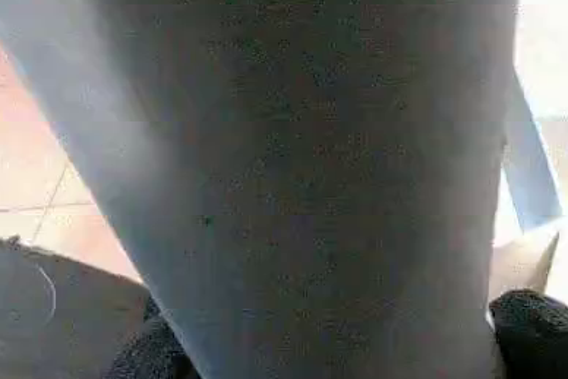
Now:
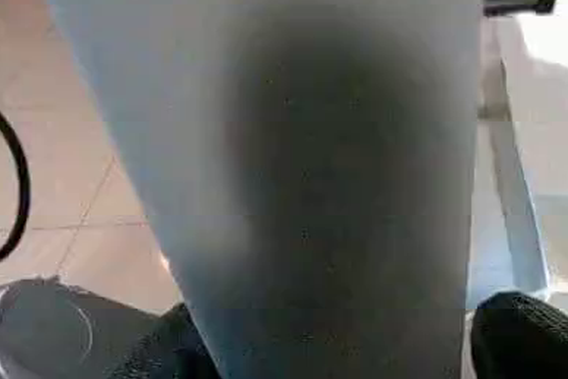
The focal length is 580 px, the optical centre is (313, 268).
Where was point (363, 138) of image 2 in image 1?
on the gripper
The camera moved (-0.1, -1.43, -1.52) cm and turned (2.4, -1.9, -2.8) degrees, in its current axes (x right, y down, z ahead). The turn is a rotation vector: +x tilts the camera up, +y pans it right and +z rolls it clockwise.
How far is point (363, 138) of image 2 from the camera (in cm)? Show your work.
Same point in image 1: it moves with the camera, so can't triangulate
Depth by eye ≈ 5.4 cm
